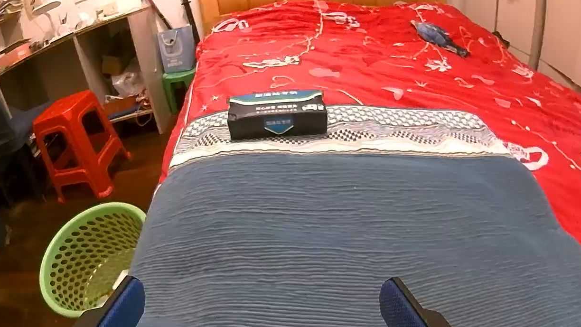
[INFO] the dark cardboard box near x=289, y=112 maximum length: 170 millimeters
[INFO] Euclidean the red patterned cover near x=360, y=54–the red plastic stool near x=92, y=152: 1207 millimeters
[INFO] depth of the dark cardboard box near x=289, y=112: 480 millimeters
[INFO] camera depth of the red patterned cover: 879 millimeters
